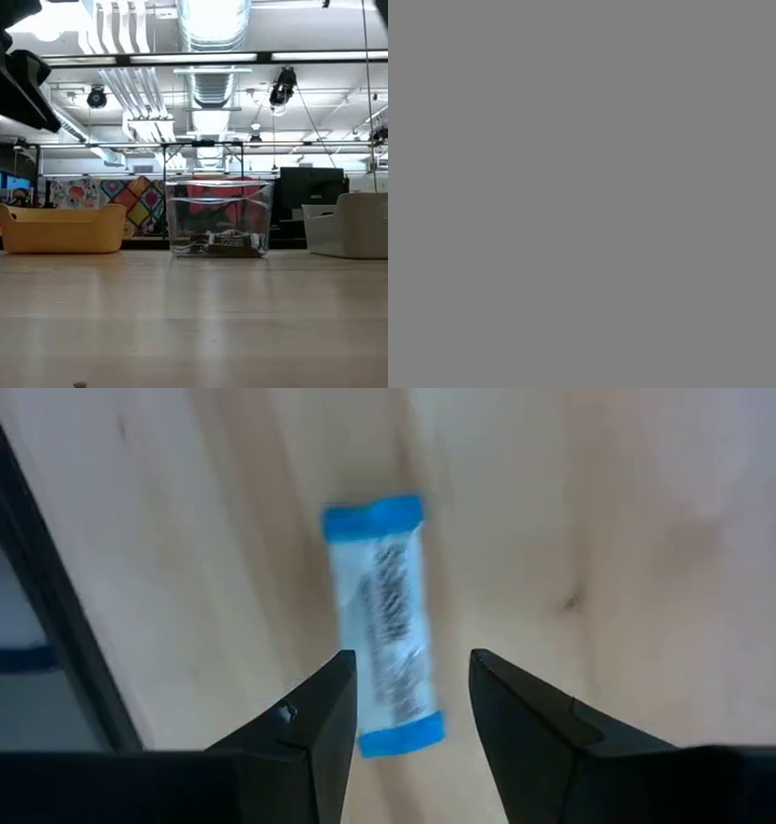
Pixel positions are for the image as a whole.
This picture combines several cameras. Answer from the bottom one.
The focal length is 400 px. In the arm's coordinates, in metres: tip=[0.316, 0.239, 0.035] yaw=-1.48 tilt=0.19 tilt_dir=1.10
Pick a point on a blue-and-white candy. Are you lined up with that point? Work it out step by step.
Blue-and-white candy: at (383, 660)
Where the gripper would land: (431, 638)
Error right in the picture ~ -0.016 m
Error up in the picture ~ -0.008 m
Picture right, in the arm's axes = (cos(yaw), sin(yaw)) = (cos(-1.48), sin(-1.48)) = (0.091, -0.996)
Picture up, in the arm's axes = (-sin(yaw), cos(yaw)) = (0.996, 0.091)
Move = error right * picture right + error up * picture up = -0.016 * (0.091, -0.996) + (-0.008) * (0.996, 0.091) = (-0.009, 0.015) m
Goal = tip + move = (0.316, 0.239) + (-0.009, 0.015) = (0.307, 0.254) m
Distance to move = sqrt((-0.009)**2 + 0.015**2) = 0.017 m
Lined up (within 0.02 m)? 0.017 < 0.02, so yes
